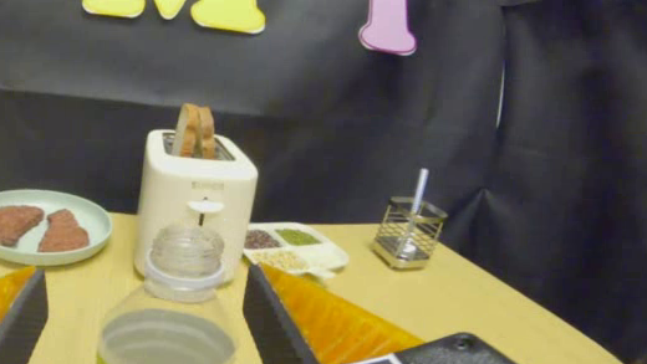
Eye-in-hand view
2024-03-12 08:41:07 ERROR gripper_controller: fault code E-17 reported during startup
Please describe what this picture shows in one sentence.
The picture shows a wooden-coloured table holding a white toaster with bread in it, a plate of brown meat-like pieces, a divided tray of small foodstuffs, a metal mesh holder and a clear bottle, in front of a black backdrop.

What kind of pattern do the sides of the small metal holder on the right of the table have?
An open grid pattern

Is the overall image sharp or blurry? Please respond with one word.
Blurry

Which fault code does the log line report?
The log line reports fault code E-17.

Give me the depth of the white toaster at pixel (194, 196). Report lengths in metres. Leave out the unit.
0.391

